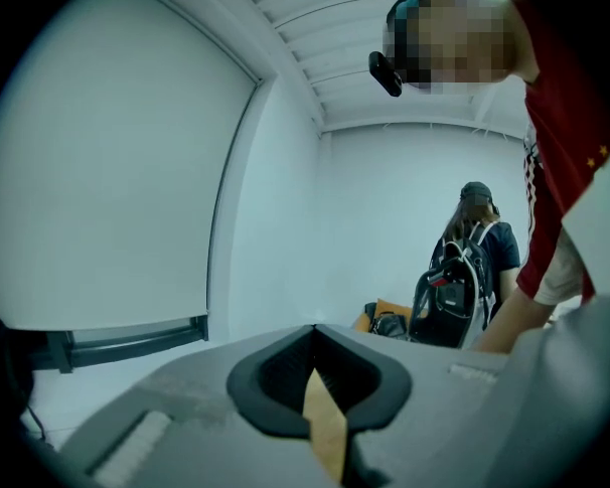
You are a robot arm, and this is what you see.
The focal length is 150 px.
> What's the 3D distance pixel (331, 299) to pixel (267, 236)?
98.5 centimetres
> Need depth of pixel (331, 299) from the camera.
154.7 centimetres
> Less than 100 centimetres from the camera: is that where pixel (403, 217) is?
no
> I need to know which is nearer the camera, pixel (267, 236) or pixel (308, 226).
pixel (267, 236)
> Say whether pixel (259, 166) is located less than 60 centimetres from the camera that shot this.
no
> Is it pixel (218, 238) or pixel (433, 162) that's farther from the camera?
pixel (433, 162)
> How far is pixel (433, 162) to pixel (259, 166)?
169.1 centimetres
